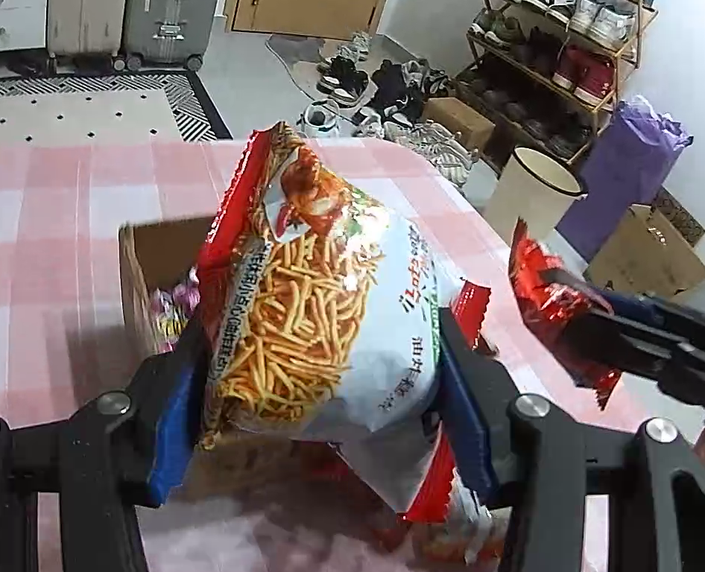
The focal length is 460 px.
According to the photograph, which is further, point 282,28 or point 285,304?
point 282,28

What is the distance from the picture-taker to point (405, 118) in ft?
5.973

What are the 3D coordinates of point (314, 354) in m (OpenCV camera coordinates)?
(-0.007, 0.013, 0.089)

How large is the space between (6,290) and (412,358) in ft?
1.363

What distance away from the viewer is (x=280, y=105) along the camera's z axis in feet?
5.626

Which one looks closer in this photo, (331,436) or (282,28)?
(331,436)

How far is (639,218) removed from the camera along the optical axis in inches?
53.18

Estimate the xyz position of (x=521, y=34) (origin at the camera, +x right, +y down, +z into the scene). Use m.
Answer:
(0.740, -1.033, 1.673)

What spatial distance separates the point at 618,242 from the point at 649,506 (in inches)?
63.40

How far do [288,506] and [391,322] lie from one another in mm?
285

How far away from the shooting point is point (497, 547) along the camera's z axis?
31.5 centimetres

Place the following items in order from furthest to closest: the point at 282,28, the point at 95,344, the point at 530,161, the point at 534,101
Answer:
the point at 282,28
the point at 534,101
the point at 530,161
the point at 95,344

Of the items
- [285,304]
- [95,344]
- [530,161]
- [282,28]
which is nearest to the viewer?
[285,304]

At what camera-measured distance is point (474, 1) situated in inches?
80.58

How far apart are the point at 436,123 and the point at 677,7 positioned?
3.847 ft

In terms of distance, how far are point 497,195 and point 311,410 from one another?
143.5cm

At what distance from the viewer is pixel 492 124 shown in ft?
5.723

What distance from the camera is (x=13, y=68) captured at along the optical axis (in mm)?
1288

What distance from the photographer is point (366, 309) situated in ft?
0.311

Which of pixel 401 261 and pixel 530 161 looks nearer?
pixel 401 261

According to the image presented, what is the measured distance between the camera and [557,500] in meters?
0.059

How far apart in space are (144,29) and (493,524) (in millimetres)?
1859

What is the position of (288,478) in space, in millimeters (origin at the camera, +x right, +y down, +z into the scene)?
(-46, 151, 336)
